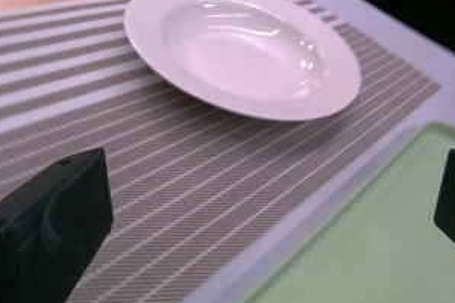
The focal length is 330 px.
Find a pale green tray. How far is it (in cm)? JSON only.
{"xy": [378, 279], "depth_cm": 20.3}
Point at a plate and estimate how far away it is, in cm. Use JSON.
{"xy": [229, 41], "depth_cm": 33.4}
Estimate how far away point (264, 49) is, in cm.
34.3
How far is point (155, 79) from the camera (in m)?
0.278
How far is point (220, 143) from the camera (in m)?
0.249
